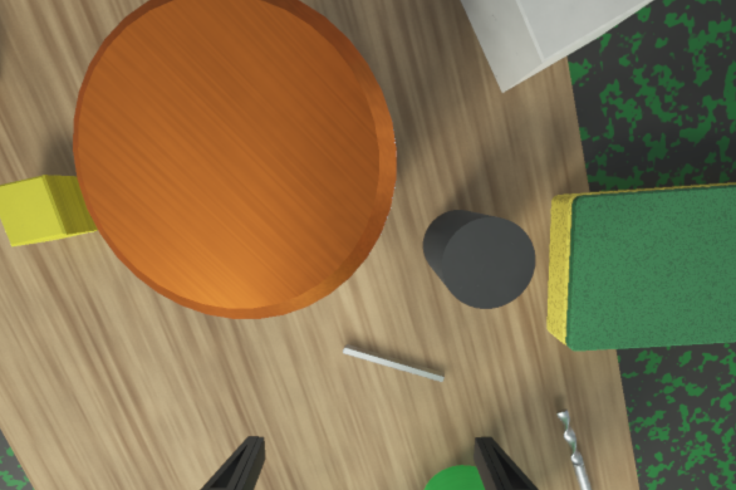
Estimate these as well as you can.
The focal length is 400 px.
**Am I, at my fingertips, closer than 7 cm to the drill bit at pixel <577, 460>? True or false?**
false

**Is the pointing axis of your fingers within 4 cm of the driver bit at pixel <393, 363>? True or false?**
true

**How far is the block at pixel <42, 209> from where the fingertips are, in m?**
0.172

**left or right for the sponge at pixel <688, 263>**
right

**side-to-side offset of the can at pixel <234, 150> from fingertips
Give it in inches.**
1.2 left

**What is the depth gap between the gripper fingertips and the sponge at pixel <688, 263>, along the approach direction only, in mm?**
68

